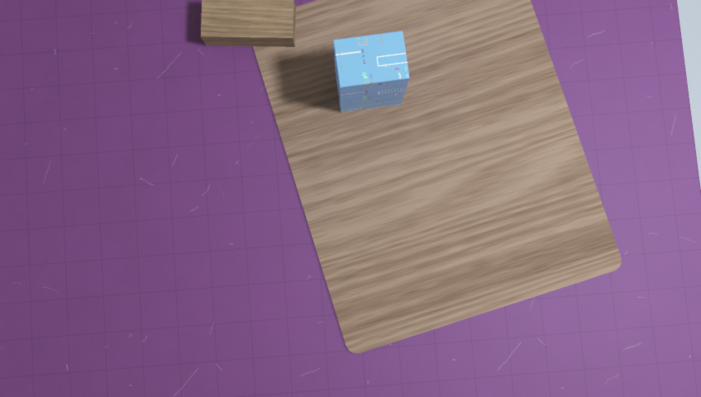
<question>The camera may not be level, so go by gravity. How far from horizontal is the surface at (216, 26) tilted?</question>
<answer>0 degrees</answer>
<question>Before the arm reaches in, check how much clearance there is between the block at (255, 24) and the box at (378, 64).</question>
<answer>5.4 cm</answer>
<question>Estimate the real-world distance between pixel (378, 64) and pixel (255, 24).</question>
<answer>16.8 cm</answer>
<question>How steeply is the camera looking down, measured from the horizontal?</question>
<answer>85 degrees</answer>
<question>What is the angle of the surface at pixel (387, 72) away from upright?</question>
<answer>90 degrees</answer>
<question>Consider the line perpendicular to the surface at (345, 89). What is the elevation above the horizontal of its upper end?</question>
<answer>2 degrees</answer>
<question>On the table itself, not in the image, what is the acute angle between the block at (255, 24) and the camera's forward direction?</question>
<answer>89 degrees</answer>
